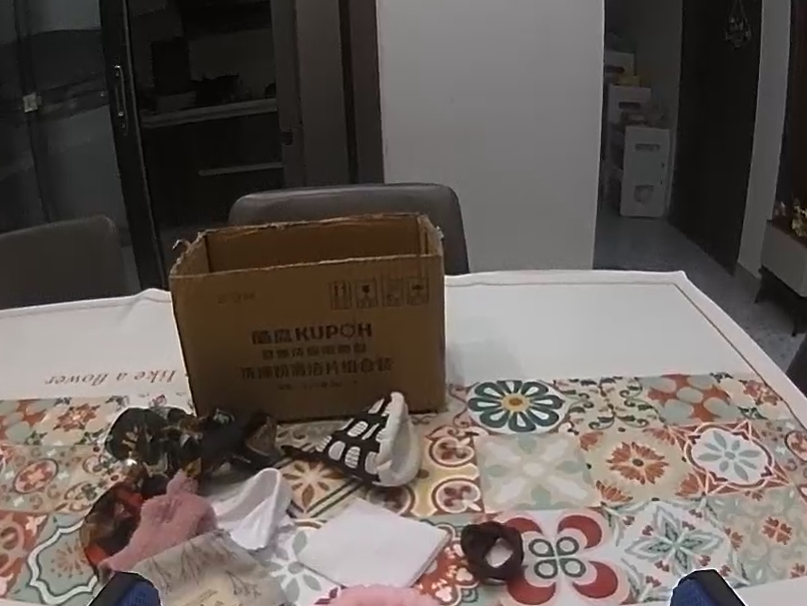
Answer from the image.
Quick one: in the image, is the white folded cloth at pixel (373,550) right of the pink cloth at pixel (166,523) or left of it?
right

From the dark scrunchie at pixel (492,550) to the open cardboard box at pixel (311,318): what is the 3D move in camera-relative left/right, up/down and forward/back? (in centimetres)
13.9 centimetres to the left, 17.2 centimetres up, 8.5 centimetres forward

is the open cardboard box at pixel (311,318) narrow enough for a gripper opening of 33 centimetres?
yes

